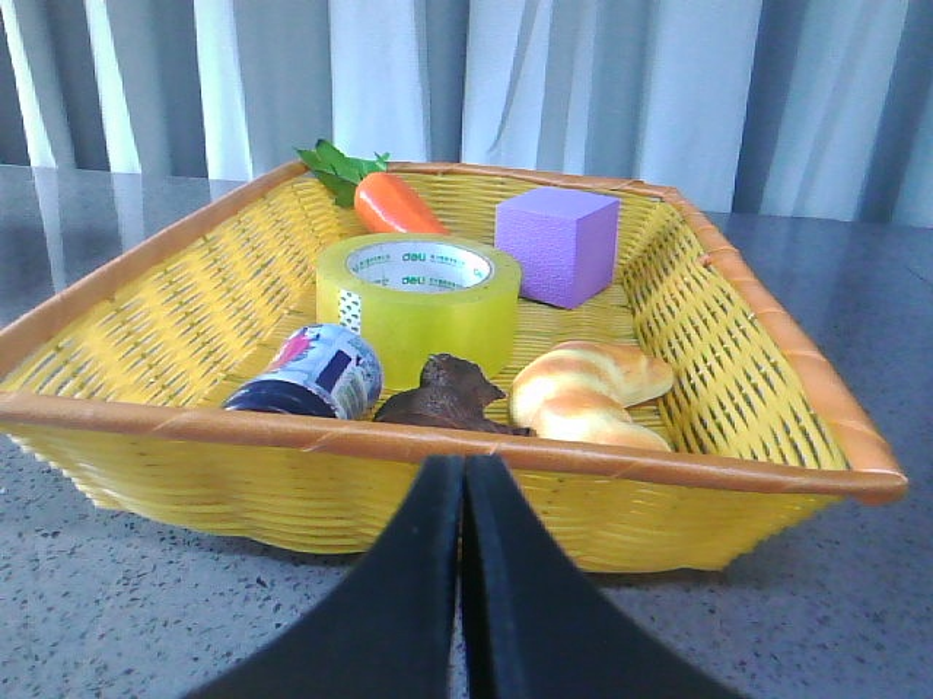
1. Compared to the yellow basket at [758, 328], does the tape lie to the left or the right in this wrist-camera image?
Left
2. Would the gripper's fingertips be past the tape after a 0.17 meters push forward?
No
